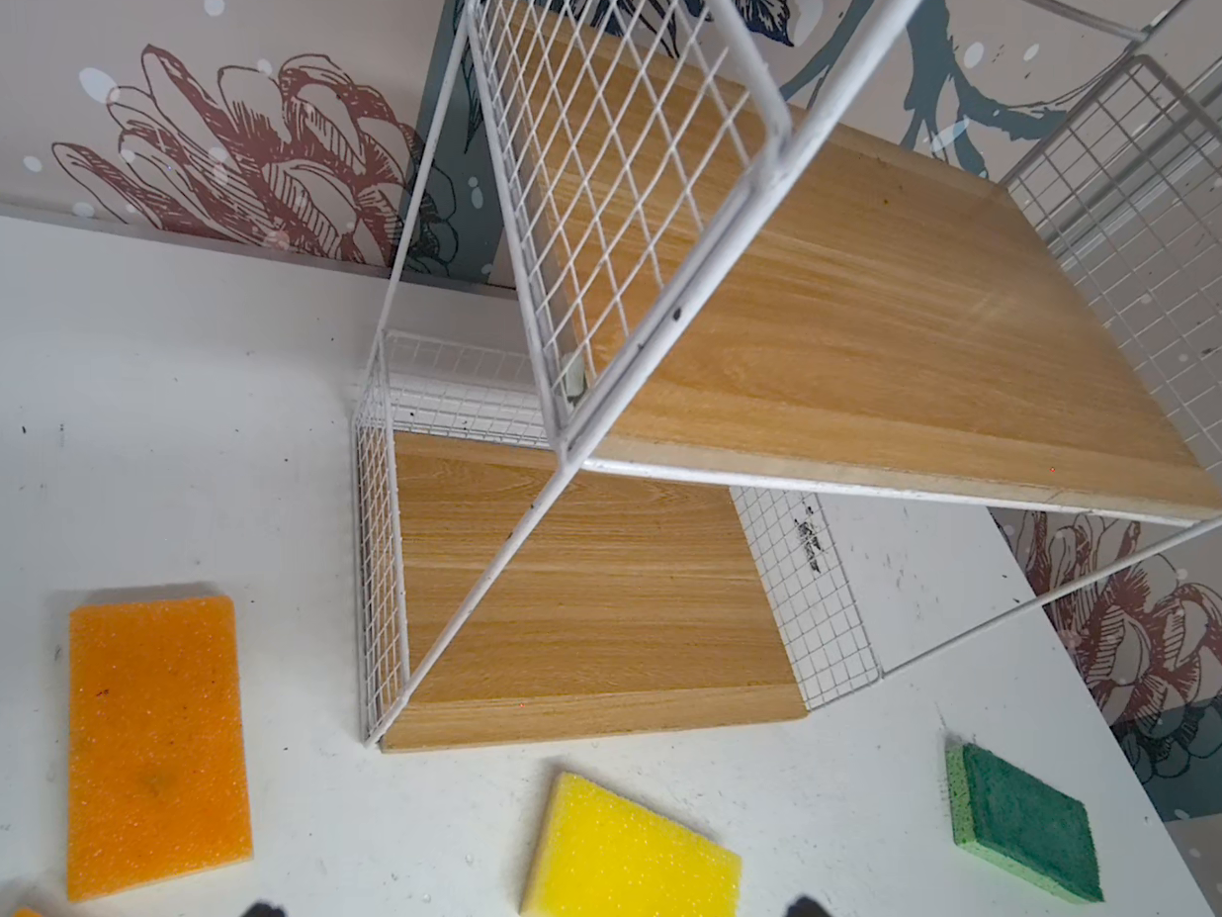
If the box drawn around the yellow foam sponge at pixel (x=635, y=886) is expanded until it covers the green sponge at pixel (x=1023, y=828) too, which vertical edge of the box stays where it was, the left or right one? left
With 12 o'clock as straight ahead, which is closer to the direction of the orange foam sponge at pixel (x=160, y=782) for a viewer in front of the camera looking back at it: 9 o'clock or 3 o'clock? 3 o'clock
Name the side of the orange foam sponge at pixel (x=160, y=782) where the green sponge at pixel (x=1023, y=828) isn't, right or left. left
